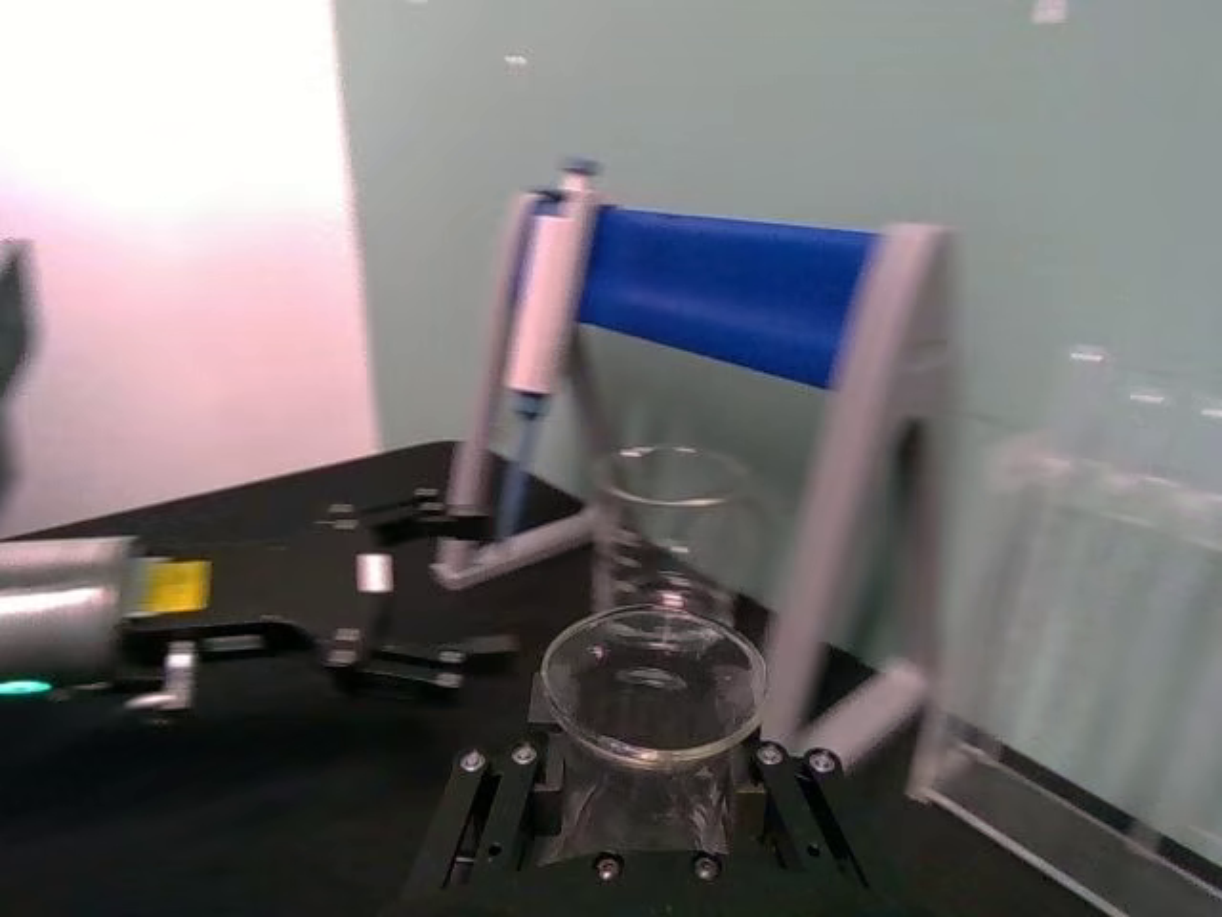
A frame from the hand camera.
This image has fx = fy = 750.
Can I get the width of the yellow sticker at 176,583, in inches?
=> 1 inch
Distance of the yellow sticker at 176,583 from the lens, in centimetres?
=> 30 centimetres
